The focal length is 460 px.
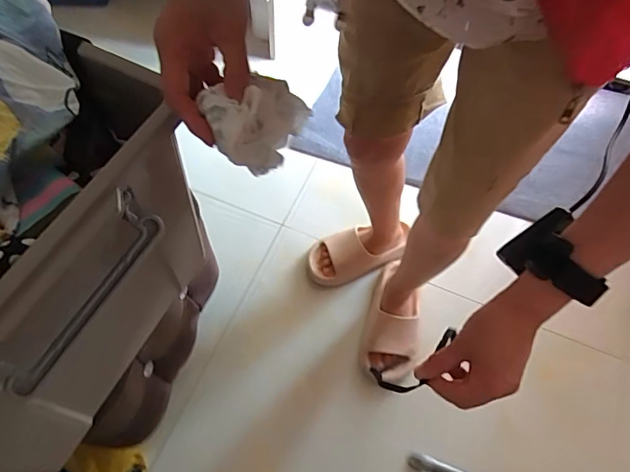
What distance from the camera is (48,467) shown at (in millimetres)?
490

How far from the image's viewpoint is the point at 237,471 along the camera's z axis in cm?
86.9

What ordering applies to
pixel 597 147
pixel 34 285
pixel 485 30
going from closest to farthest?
pixel 34 285, pixel 485 30, pixel 597 147

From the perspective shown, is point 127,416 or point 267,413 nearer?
point 127,416

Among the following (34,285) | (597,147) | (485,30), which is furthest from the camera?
(597,147)

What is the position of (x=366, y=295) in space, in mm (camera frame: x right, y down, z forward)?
(110, 129, 994)

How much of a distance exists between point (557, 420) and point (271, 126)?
868 millimetres

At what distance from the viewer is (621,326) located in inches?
39.88

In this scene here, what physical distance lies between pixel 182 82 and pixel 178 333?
1.745ft

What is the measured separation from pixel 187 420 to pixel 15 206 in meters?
0.635

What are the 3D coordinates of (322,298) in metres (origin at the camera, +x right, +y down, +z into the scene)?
(0.017, 0.137, 1.014)

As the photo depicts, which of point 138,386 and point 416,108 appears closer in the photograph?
point 416,108

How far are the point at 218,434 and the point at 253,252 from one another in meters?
0.375

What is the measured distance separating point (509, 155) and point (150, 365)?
59.5 cm

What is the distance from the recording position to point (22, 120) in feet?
1.223

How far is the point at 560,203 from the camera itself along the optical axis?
114.1 cm

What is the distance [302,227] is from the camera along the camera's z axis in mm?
1087

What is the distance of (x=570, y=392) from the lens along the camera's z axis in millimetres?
936

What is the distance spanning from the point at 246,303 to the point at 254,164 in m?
0.669

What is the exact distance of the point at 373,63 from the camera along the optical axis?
574 mm

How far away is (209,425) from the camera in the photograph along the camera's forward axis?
34.92 inches

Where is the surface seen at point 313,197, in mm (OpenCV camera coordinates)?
(-3, -94, 1120)

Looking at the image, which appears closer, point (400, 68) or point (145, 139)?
point (145, 139)
